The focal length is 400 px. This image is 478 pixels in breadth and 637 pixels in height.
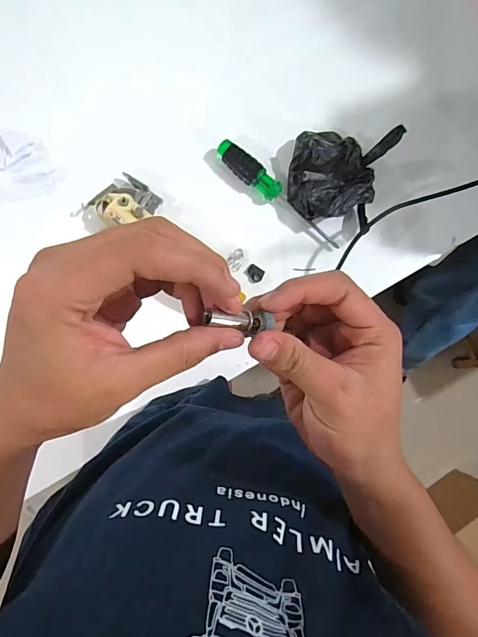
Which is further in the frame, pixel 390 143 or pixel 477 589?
pixel 390 143

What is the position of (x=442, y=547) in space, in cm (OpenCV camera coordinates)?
(15.1, 16.9, 29.6)

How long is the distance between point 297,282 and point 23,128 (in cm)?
52.5

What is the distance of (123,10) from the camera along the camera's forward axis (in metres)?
0.615

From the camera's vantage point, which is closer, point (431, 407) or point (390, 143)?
point (390, 143)

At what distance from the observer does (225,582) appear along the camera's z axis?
0.218m

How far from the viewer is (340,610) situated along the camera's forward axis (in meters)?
0.229

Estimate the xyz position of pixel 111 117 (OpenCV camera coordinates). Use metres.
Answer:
(-0.187, -0.295, 0.586)

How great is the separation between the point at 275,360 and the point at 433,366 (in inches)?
54.75

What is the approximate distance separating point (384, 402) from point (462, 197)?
47.9 centimetres

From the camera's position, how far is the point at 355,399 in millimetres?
227

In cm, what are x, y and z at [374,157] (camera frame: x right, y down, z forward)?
(19.6, -23.4, 57.9)

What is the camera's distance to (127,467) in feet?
1.089

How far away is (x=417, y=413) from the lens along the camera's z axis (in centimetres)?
150.0

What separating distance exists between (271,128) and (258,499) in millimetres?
528

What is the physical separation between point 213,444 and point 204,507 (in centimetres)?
9.0

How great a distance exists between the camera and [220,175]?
0.590 meters

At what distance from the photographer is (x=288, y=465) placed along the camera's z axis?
0.336 meters

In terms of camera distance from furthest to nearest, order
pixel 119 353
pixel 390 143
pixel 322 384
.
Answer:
pixel 390 143
pixel 322 384
pixel 119 353

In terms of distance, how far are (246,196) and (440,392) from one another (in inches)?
48.48

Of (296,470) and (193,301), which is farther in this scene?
(296,470)

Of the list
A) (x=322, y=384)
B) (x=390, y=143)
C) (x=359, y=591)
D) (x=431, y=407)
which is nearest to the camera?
(x=322, y=384)

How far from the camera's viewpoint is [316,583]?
24.4cm
